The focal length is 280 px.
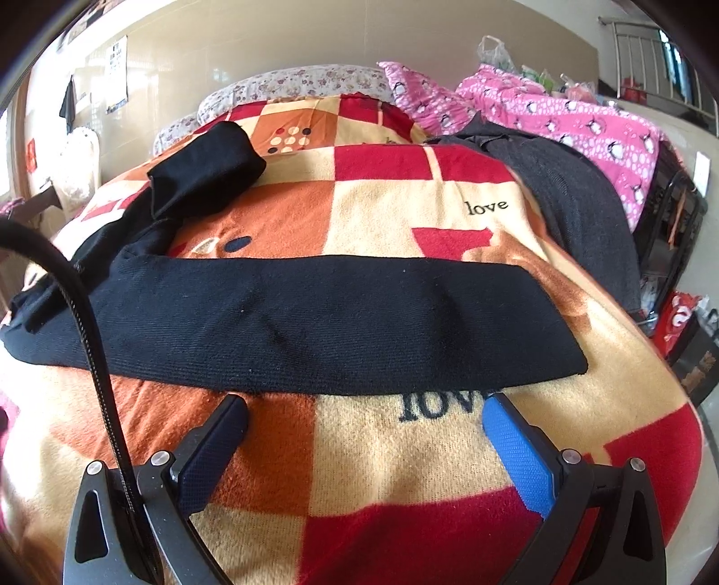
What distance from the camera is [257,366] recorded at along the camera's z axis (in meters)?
0.119

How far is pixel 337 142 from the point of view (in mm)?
676

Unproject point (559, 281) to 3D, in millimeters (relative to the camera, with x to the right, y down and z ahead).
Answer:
(161, -30, 182)

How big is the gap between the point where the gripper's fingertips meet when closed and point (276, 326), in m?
0.056

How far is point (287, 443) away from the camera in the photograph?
0.099 m

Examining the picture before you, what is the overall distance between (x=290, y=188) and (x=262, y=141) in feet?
1.714

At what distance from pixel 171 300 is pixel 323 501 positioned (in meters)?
0.151

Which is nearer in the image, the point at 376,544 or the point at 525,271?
the point at 376,544

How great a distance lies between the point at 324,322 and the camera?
0.453 ft

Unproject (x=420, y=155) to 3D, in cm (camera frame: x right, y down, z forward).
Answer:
(8.1, -22.4, 33.1)

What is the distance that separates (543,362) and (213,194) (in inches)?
13.89

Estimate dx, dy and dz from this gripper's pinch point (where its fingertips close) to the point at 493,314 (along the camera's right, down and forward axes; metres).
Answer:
(0.071, -0.038, 0.012)

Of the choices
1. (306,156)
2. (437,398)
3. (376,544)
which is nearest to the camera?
(376,544)

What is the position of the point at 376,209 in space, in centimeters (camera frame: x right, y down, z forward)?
(1.6, -11.8, 28.4)

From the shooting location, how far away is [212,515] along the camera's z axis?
2.83 inches

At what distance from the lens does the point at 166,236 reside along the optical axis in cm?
23.5

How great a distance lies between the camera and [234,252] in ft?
0.736

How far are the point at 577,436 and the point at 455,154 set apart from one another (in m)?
0.382

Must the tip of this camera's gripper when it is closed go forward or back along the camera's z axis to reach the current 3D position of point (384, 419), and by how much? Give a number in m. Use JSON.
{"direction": "back", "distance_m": 0.021}

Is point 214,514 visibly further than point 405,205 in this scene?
No

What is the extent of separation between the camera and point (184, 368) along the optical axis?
0.385 feet

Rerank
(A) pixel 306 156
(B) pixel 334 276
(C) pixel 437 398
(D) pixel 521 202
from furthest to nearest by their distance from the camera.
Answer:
1. (A) pixel 306 156
2. (D) pixel 521 202
3. (B) pixel 334 276
4. (C) pixel 437 398

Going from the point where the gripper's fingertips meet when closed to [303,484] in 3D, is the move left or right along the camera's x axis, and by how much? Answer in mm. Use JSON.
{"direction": "left", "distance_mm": 22}

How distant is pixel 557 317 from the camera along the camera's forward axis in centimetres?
13.6

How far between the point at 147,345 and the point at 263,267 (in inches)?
3.55

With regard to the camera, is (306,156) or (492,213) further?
(306,156)

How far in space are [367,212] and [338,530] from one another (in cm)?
27.5
